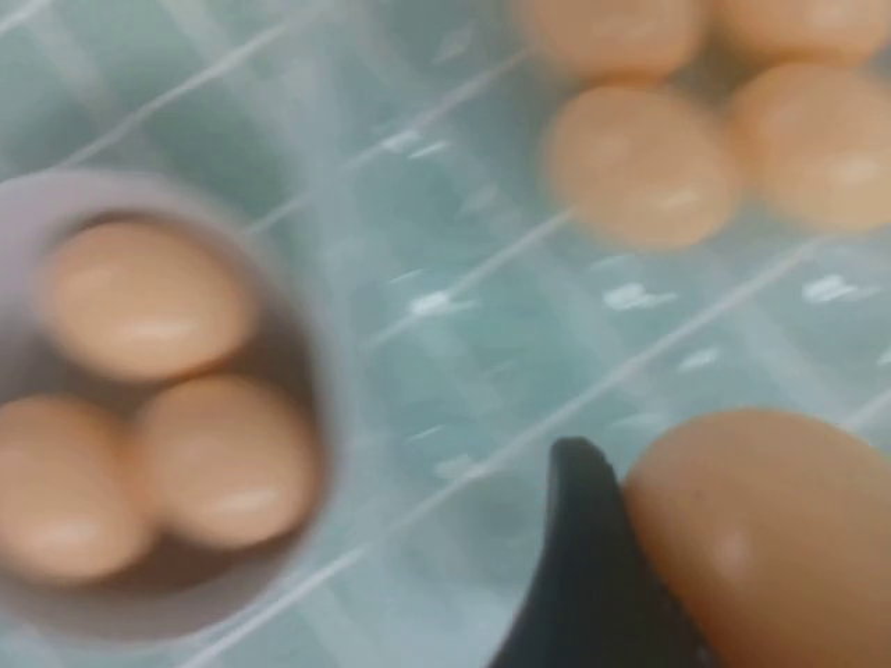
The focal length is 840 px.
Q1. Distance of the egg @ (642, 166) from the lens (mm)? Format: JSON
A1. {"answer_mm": 214}

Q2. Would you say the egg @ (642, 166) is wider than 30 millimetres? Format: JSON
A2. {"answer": true}

